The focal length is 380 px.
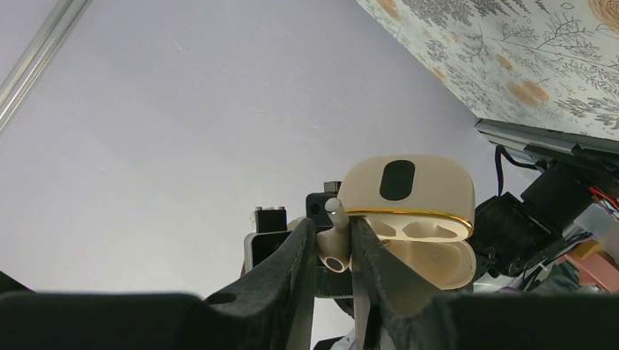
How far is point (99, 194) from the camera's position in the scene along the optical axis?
0.838 meters

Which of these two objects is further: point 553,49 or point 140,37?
point 140,37

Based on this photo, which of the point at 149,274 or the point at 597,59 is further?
the point at 149,274

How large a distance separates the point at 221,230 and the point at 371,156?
0.356 meters

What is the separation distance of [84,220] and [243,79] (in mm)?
467

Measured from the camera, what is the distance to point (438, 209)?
0.436 feet

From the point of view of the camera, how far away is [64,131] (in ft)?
2.672

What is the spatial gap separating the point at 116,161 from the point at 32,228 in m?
0.257

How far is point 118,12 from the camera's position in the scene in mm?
753

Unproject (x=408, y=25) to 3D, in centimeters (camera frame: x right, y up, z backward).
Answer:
(13.1, 19.7, -49.1)

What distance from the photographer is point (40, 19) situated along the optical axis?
75.3cm

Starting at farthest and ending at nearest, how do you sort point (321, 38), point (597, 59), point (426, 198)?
point (321, 38)
point (597, 59)
point (426, 198)

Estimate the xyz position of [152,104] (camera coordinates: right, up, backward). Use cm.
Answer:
(-31.3, 14.2, -78.5)

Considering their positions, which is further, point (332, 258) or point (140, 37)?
point (140, 37)

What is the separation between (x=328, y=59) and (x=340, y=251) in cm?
64.5

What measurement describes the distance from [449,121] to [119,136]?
2.198ft

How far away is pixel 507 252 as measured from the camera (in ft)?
1.349

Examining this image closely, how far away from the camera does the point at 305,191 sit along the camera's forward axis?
0.793 meters

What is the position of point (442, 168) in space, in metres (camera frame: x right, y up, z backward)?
(0.051, 0.003, -0.142)

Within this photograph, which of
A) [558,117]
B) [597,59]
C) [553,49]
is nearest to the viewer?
[597,59]

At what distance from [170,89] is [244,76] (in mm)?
151

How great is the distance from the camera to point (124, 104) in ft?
2.595

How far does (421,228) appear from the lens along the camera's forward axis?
5.52 inches
